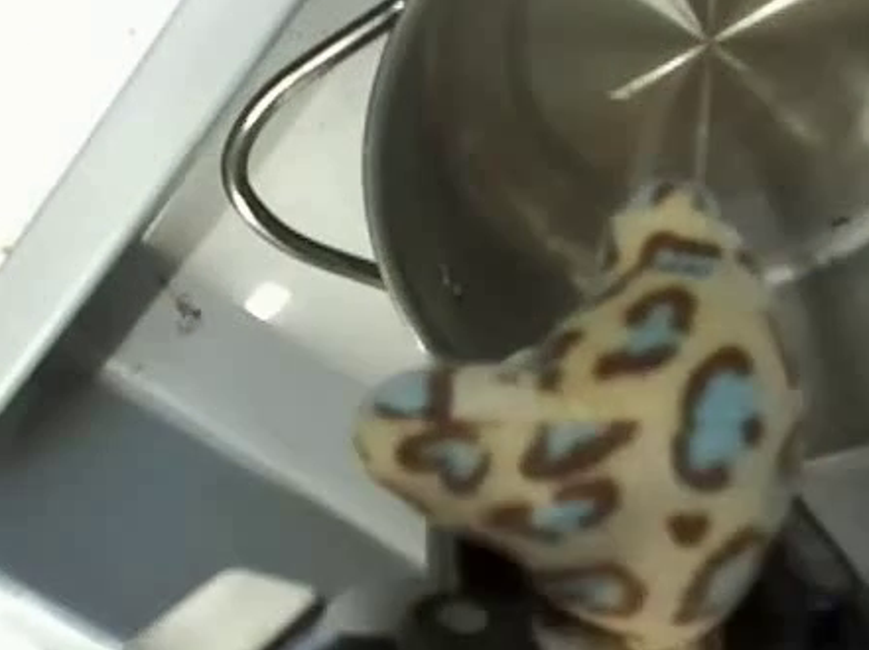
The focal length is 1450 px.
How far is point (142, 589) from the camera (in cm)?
32.7
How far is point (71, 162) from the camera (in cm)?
25.2
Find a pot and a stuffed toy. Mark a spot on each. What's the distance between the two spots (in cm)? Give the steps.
Pot: pixel (787, 58), depth ≈ 25.9 cm
Stuffed toy: pixel (633, 448), depth ≈ 13.5 cm
Offset in the image plane ≈ 8.2 cm
Depth offset = 25.9 - 13.5 = 12.4 cm
Straight-line distance = √(offset in the image plane² + depth offset²) = √(8.2² + 12.4²) = 14.9 cm
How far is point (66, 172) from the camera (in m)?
0.253
